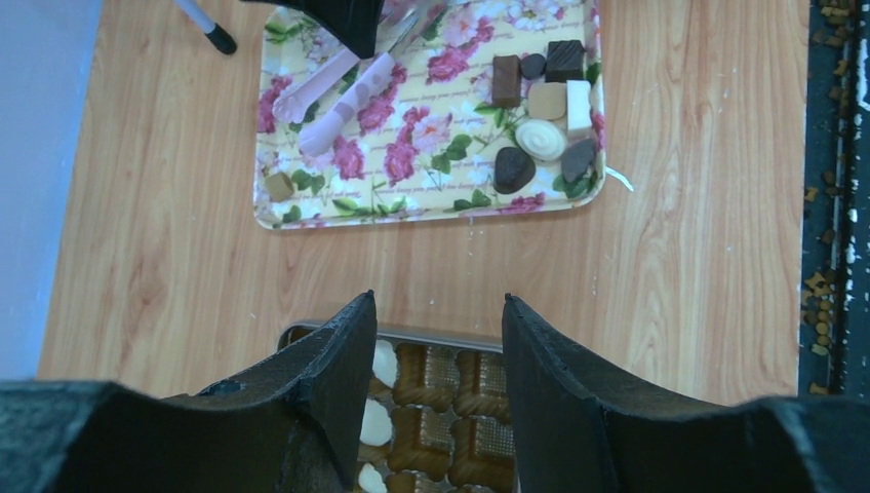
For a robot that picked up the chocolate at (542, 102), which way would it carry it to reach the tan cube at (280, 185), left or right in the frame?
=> left
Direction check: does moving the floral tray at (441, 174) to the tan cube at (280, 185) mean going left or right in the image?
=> left
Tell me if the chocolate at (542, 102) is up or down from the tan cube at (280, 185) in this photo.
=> up
